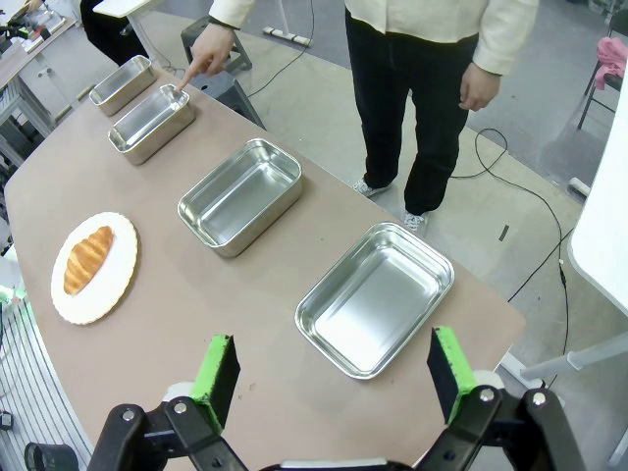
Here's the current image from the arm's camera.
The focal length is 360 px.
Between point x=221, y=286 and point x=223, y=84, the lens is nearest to point x=221, y=286.
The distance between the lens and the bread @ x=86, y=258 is 54.1 centimeters.
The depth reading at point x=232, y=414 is 42.5 centimeters.
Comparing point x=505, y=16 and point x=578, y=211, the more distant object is point x=578, y=211.
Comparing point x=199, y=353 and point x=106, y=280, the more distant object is point x=106, y=280.
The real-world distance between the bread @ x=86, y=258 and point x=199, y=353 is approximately 28.3 centimeters.
